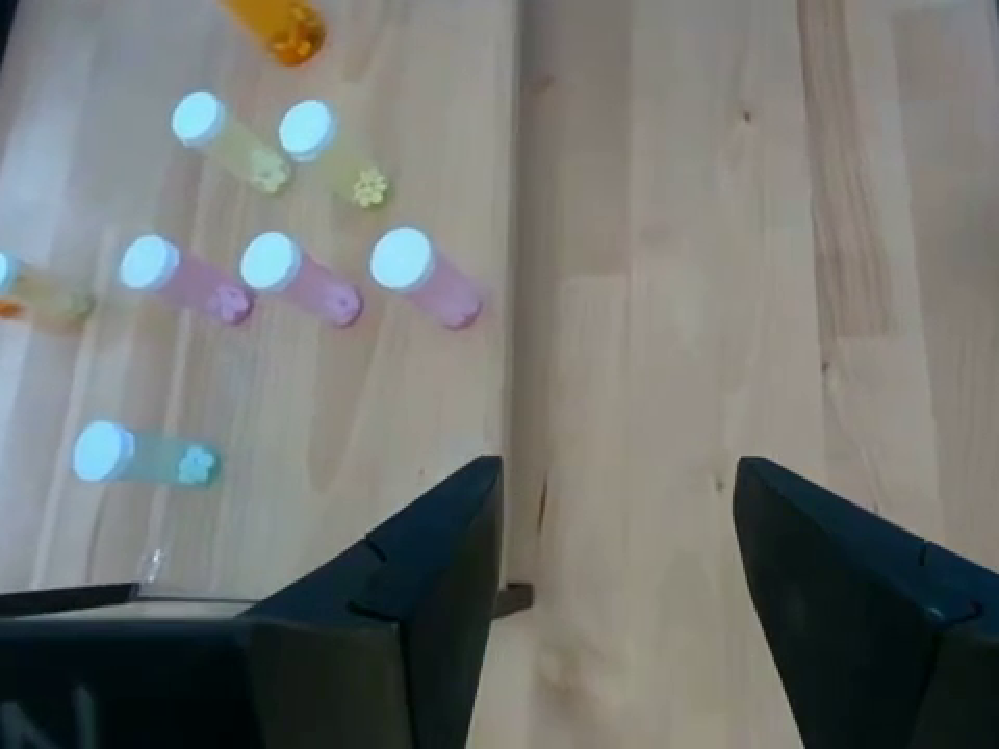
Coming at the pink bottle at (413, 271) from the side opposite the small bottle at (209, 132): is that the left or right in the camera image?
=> Right
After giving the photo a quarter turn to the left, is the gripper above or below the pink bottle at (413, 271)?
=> Above
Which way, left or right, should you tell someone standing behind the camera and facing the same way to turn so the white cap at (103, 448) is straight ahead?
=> Left
